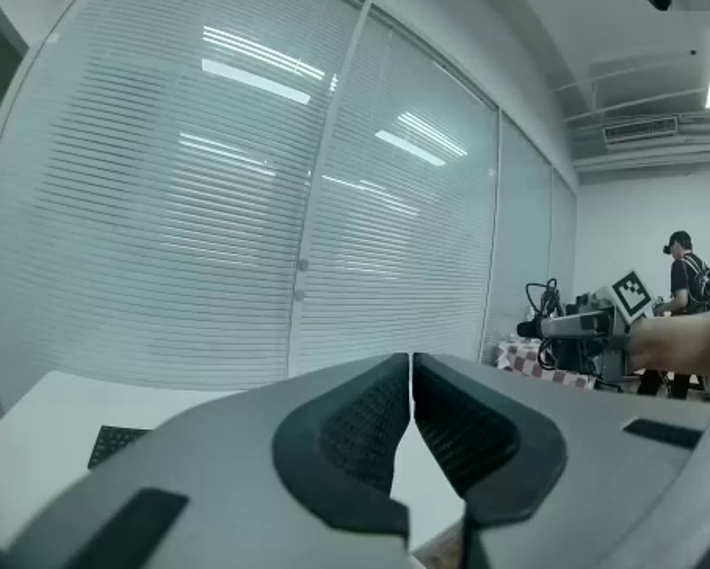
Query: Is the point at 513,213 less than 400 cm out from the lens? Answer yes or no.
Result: yes
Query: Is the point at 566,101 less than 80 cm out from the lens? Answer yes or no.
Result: no
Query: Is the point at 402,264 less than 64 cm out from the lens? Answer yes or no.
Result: no
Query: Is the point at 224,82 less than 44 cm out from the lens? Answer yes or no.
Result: no
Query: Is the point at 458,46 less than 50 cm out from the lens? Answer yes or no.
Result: no
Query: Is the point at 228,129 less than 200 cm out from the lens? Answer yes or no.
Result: yes
